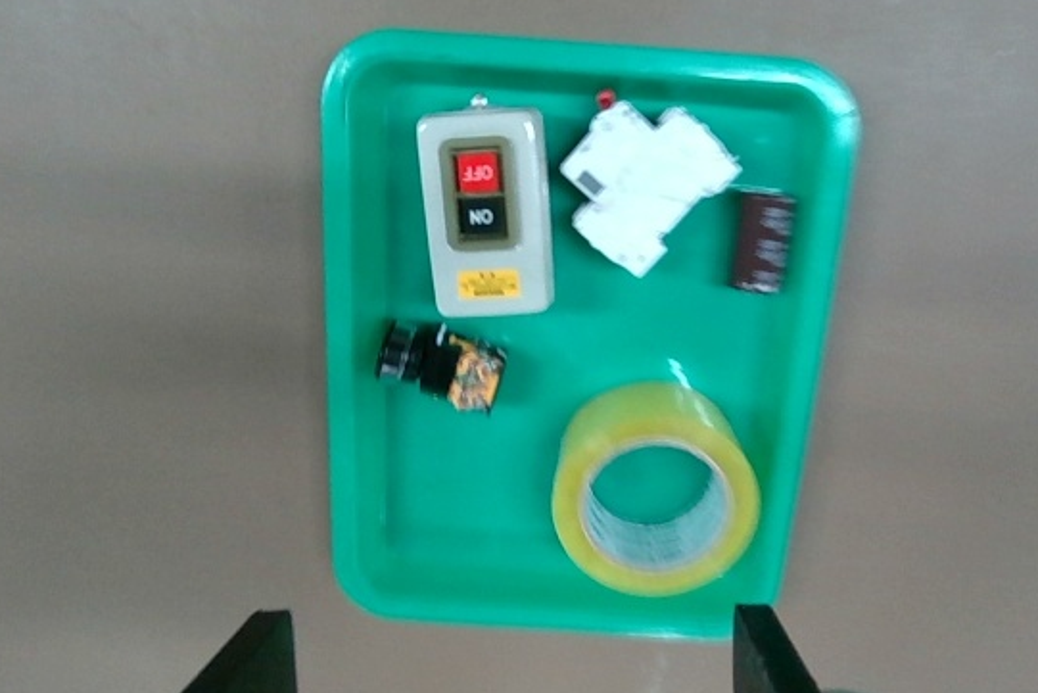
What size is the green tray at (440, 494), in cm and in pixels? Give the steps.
Actual span: about 32.6 cm
Opposite edges: (554, 627), (595, 45)
Apparent span = sqrt((595 - 554)^2 + (627 - 45)^2) = 583 px
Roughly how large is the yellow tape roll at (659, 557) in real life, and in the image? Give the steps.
Actual span: about 11.6 cm
Opposite edges: (656, 382), (656, 594)
Apparent span = 594 - 382 = 212 px
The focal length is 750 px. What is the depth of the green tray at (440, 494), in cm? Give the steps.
Depth = focal length * actual span / apparent span = 750 * 32.6 / 583 = 41.9 cm
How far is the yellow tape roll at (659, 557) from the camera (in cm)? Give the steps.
Depth = focal length * actual span / apparent span = 750 * 11.6 / 212 = 41.0 cm
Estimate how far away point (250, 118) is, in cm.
38.4
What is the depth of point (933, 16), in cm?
36.5
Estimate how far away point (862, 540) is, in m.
0.449
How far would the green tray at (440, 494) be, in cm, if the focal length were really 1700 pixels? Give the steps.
Depth = focal length * actual span / apparent span = 1700 * 32.6 / 583 = 95.1 cm
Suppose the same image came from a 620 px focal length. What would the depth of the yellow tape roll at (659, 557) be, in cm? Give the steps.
Depth = focal length * actual span / apparent span = 620 * 11.6 / 212 = 33.9 cm
